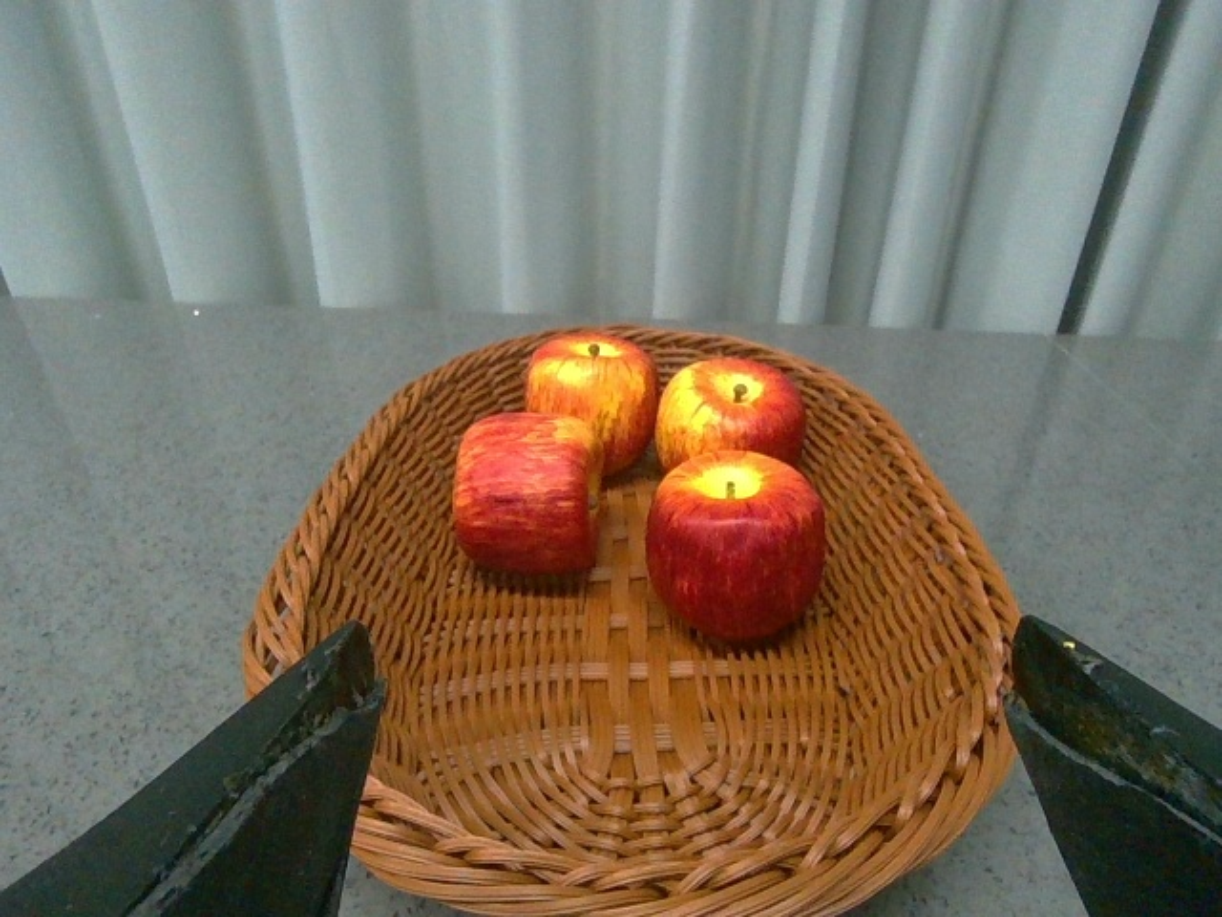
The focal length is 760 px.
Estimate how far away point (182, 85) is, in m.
0.60
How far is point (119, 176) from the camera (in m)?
0.67
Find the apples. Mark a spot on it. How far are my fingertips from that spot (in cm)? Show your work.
Where the fingertips would meet: pixel (677, 629), depth ≈ 10.2 cm
Apples: pixel (736, 541), depth ≈ 26.0 cm
Ahead = object depth − fingertip depth = 26.0 − 10.2 = 15.8 cm
Right of the fingertips ≈ 3.4 cm
Down from the fingertips ≈ 0.3 cm
Distance = √(ahead² + right² + down²) = √(15.8² + 3.4² + 0.3²) = 16.2 cm
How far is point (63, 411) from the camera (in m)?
0.50
